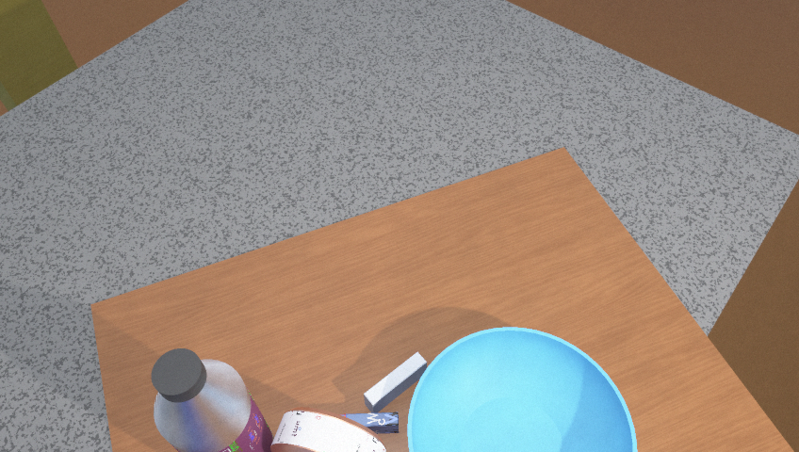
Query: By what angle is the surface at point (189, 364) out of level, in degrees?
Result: 0 degrees.
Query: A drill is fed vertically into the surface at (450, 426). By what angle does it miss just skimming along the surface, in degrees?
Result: 62 degrees.
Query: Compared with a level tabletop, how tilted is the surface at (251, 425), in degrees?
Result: 90 degrees.
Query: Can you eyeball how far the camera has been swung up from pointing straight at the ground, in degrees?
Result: 35 degrees.
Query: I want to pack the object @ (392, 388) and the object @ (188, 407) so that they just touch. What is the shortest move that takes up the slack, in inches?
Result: 3 inches.
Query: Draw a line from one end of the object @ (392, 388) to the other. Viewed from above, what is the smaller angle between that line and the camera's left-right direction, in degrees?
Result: 39 degrees.
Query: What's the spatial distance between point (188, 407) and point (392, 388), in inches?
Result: 7 inches.
